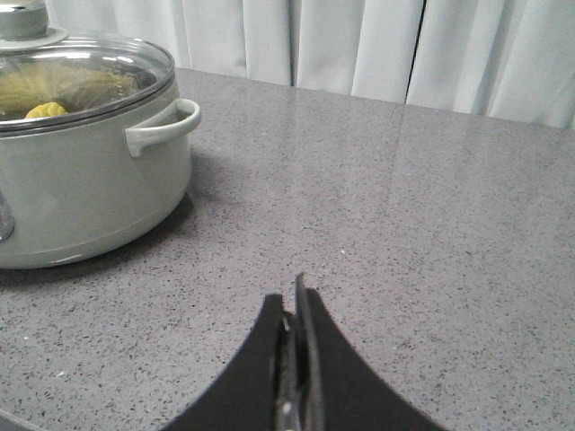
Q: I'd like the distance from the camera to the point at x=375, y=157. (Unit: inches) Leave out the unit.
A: 22.8
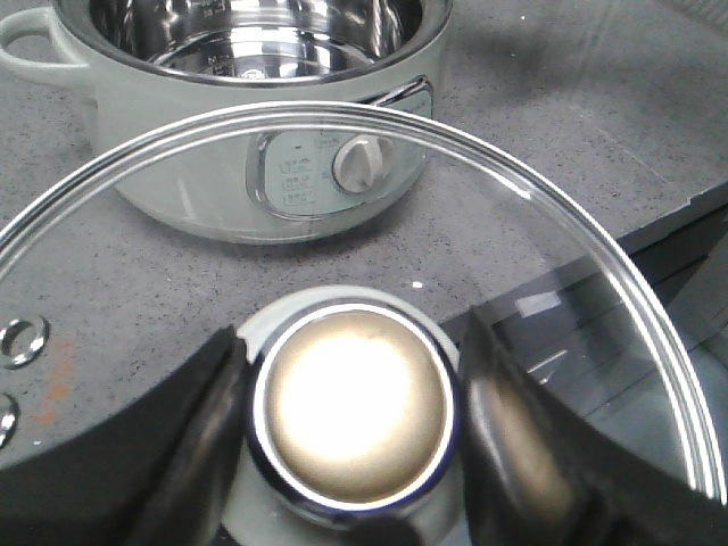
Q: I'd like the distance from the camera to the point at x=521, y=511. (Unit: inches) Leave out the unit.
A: 3.3
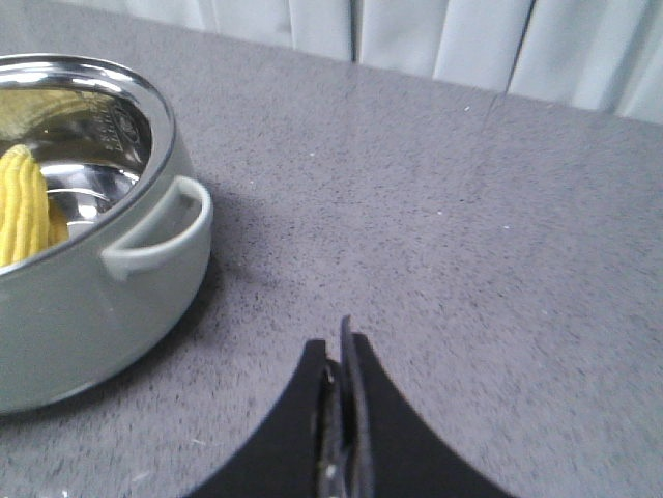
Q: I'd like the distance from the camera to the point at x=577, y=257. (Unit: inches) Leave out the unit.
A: 17.4
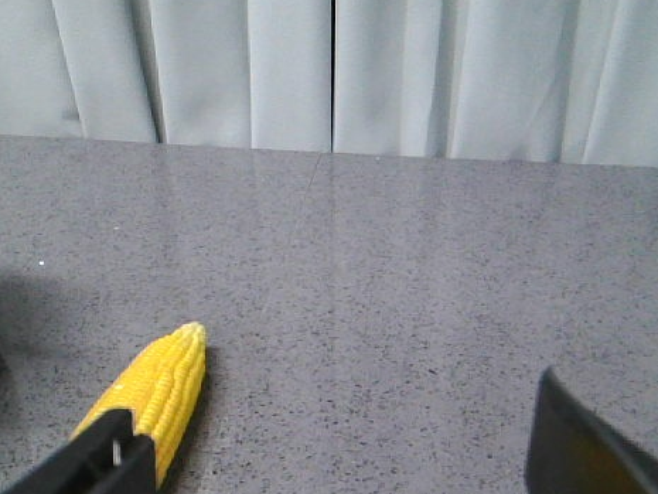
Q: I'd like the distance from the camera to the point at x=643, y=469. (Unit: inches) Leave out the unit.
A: 3.4
